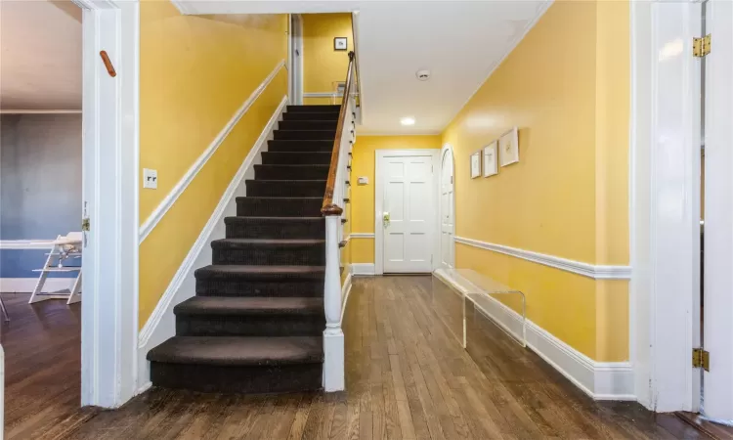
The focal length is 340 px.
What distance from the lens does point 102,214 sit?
1735 mm

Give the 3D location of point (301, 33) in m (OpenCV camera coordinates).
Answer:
(-1.12, -3.22, 5.90)

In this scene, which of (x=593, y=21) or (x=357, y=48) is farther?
(x=357, y=48)

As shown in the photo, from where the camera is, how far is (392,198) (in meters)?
5.68

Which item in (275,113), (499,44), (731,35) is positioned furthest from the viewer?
(275,113)

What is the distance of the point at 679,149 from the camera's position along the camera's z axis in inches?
67.2

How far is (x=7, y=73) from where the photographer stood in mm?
3428

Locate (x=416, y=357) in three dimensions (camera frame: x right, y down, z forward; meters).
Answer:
(0.35, 0.96, 2.38)

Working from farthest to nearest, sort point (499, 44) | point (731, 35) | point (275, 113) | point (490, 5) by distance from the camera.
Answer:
1. point (275, 113)
2. point (499, 44)
3. point (490, 5)
4. point (731, 35)

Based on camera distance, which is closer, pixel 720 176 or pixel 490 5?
pixel 720 176

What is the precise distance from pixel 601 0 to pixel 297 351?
254cm

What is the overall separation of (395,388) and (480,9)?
2.44m

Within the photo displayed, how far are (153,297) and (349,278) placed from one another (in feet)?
8.41

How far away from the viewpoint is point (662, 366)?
5.70ft

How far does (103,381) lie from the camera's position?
175 centimetres

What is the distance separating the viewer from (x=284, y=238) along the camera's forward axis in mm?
2938

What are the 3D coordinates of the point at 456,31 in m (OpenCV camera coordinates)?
(0.67, -1.40, 2.53)

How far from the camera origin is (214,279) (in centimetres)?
246

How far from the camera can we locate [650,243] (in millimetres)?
1745

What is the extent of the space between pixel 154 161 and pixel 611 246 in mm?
2652

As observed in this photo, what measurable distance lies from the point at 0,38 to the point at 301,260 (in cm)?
301

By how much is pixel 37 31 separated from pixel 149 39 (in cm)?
152
